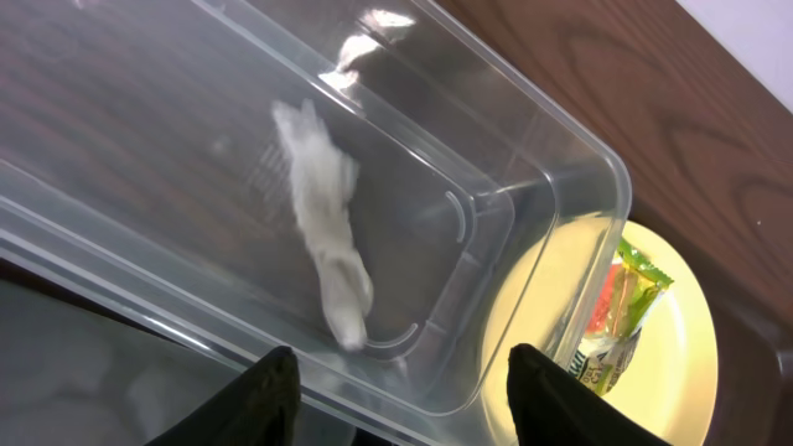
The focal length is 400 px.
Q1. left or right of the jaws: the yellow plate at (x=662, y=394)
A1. Right.

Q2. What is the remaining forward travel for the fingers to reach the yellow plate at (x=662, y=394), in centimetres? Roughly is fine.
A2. 13 cm.

